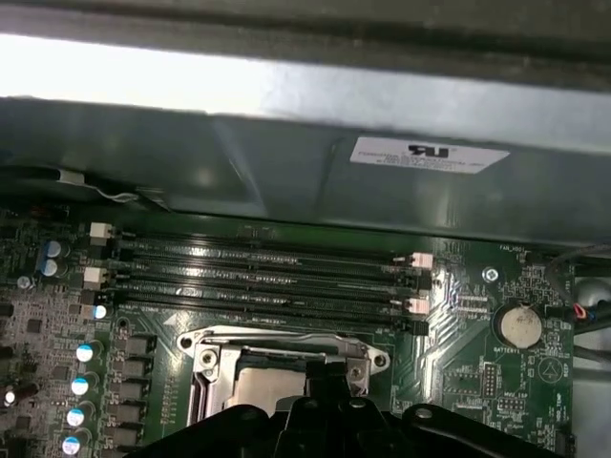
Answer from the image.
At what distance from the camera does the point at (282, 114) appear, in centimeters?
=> 4.1 centimeters
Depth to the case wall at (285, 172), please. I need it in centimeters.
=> 10.4 centimeters
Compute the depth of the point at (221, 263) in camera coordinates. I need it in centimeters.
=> 18.5 centimeters
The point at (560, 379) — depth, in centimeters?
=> 18.4 centimeters
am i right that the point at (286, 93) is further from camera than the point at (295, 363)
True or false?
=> false
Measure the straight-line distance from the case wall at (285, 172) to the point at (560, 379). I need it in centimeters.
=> 17.7 centimeters
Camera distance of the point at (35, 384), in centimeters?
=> 17.9 centimeters
